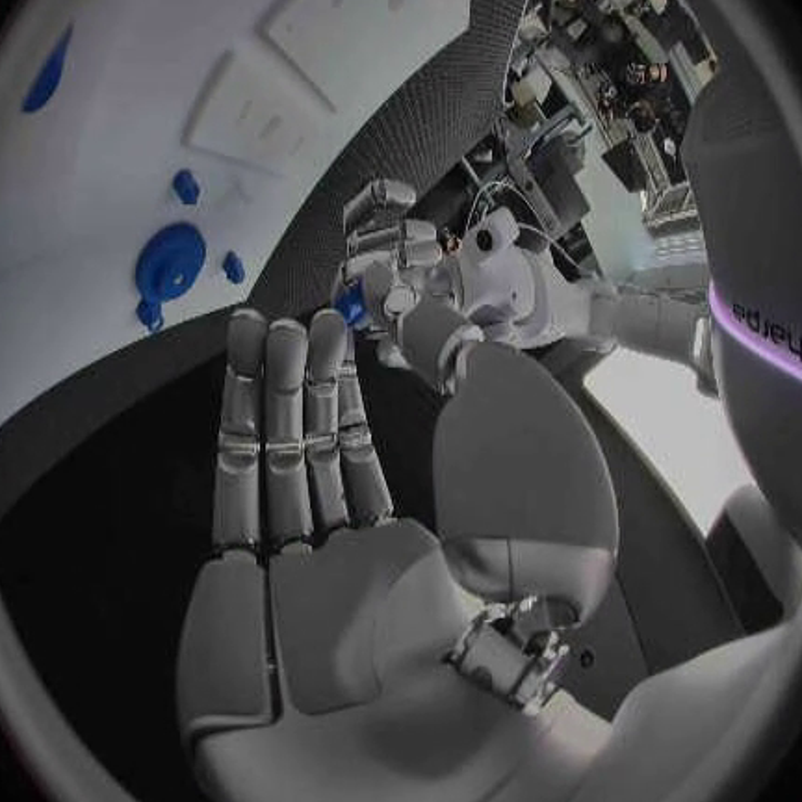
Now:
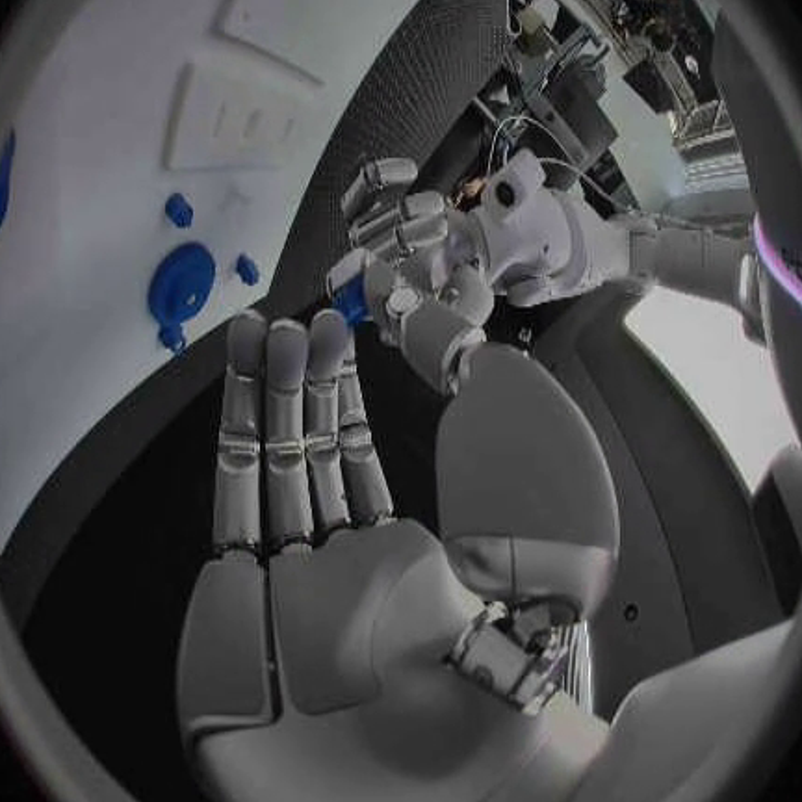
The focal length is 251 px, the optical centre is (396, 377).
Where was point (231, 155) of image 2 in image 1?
[244, 151]
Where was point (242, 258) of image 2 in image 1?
[231, 255]
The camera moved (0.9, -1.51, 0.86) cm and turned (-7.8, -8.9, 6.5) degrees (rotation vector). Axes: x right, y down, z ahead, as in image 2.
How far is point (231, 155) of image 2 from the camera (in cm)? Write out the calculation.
Same point in image 1: (244, 151)
Lens distortion: too large to triangulate
Depth by eye ≈ 12.4 cm
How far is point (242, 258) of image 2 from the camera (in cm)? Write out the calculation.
Same point in image 1: (231, 255)
Lens distortion: too large to triangulate
Depth by eye ≈ 21.4 cm
